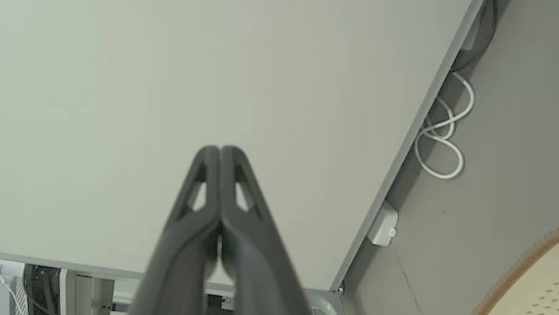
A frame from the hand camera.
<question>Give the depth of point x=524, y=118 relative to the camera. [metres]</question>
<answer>0.674 metres</answer>
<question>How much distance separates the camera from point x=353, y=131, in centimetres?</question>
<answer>81.3 centimetres</answer>
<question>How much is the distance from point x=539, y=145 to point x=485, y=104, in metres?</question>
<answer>0.141 metres</answer>
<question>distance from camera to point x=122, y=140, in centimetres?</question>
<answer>75.3 centimetres</answer>
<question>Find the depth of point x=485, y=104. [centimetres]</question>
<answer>76.0 centimetres</answer>
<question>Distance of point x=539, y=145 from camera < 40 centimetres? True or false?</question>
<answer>false</answer>
